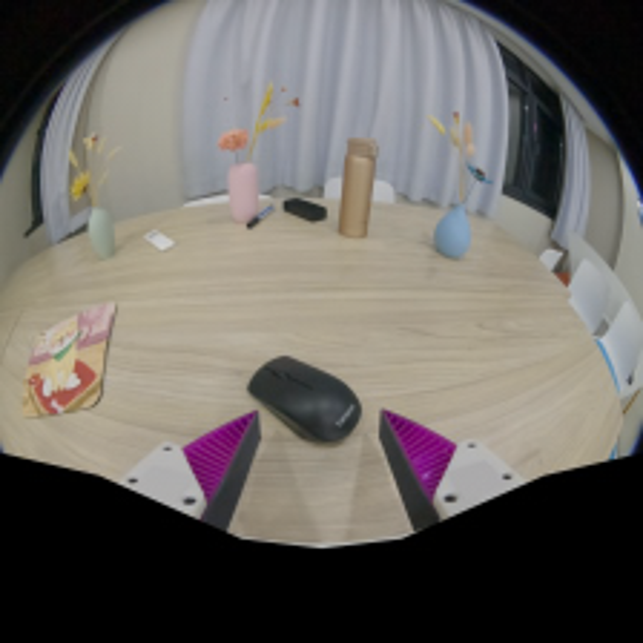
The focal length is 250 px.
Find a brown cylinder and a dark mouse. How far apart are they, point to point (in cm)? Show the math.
Brown cylinder: pixel (363, 153), depth ≈ 39.4 cm
Dark mouse: pixel (314, 403), depth ≈ 19.7 cm
Offset in the image plane ≈ 39.2 cm
Depth offset = 39.4 - 19.7 = 19.7 cm
Total distance = √(offset in the image plane² + depth offset²) = √(39.2² + 19.7²) = 43.9 cm
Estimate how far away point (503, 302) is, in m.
0.397
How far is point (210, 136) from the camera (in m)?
0.791
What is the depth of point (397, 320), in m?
0.332
